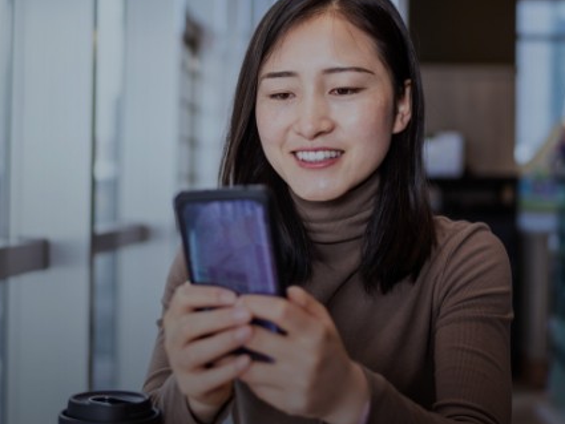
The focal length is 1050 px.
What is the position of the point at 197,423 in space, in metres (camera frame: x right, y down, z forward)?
(-0.10, 0.24, 1.18)

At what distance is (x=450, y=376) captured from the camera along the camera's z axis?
4.08 ft

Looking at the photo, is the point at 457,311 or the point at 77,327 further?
the point at 77,327

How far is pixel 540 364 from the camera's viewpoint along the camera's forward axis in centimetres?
741

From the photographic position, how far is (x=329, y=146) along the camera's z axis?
51.8 inches

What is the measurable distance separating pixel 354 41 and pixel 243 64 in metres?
0.15

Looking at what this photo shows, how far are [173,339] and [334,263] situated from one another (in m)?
0.47

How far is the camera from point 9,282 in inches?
93.2

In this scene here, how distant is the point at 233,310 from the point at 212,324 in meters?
0.03

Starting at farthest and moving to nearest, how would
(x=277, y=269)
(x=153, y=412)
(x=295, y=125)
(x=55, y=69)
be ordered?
(x=55, y=69), (x=295, y=125), (x=153, y=412), (x=277, y=269)

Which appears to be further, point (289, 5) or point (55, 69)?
point (55, 69)

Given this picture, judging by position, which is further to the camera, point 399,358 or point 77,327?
point 77,327

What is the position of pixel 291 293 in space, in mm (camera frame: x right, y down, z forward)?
(8, 72, 934)

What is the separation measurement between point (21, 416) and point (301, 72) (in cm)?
138

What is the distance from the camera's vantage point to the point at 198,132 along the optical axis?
564 centimetres

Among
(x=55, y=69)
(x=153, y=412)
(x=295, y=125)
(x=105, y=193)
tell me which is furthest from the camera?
(x=105, y=193)

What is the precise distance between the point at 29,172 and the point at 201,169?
334 cm

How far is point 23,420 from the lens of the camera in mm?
2361

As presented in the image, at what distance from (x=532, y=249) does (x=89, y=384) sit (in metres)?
5.59

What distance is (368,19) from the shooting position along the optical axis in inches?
53.3

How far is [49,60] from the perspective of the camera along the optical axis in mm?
2331

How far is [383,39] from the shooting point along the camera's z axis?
4.50ft

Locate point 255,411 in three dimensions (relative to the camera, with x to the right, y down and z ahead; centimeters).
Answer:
(-4, 26, 139)
